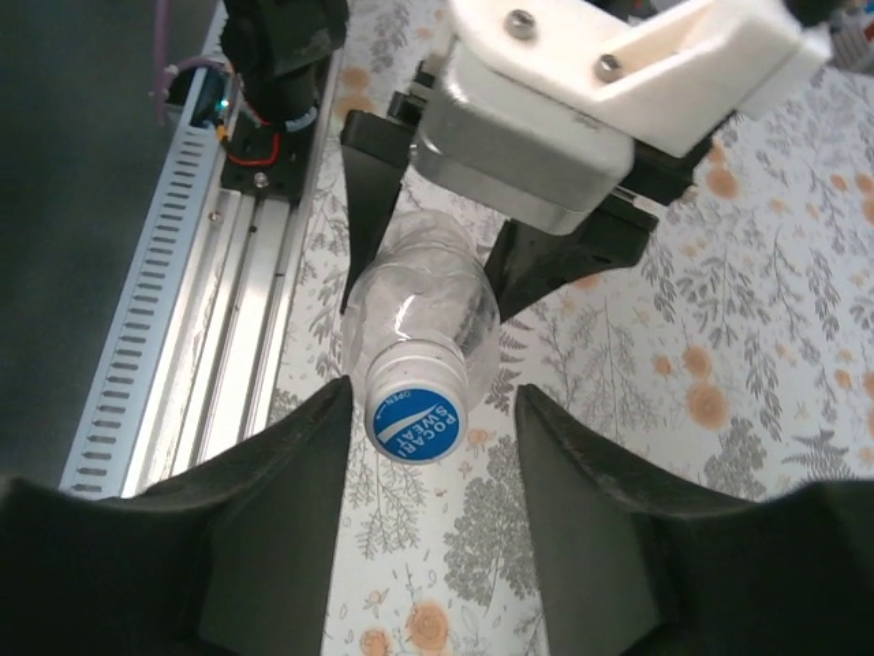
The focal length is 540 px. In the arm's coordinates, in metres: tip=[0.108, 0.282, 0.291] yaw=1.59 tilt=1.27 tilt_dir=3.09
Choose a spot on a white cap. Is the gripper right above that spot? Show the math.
White cap: at (417, 379)
Where the gripper would land: (433, 394)
Error right in the picture ~ -0.005 m
Error up in the picture ~ 0.004 m
Picture right, in the arm's axes = (cos(yaw), sin(yaw)) = (cos(1.59), sin(1.59)) = (-0.019, 1.000)
Picture up, in the arm's axes = (-sin(yaw), cos(yaw)) = (-1.000, -0.019)
Move = error right * picture right + error up * picture up = -0.005 * (-0.019, 1.000) + 0.004 * (-1.000, -0.019) = (-0.004, -0.005) m
Goal = tip + move = (0.108, 0.282) + (-0.004, -0.005) = (0.104, 0.277) m
Length of the move = sqrt((-0.004)**2 + (-0.005)**2) = 0.006 m
Lined up (within 0.02 m)? 0.006 < 0.02, so yes
